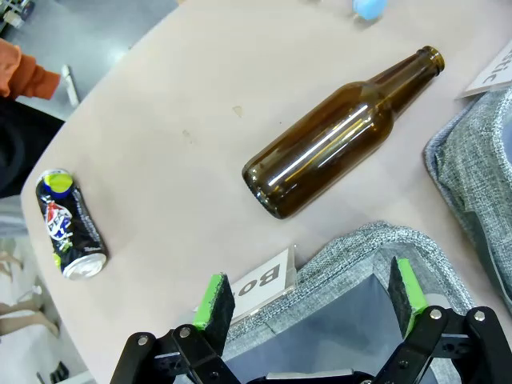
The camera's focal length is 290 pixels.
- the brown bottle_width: 5.4 cm
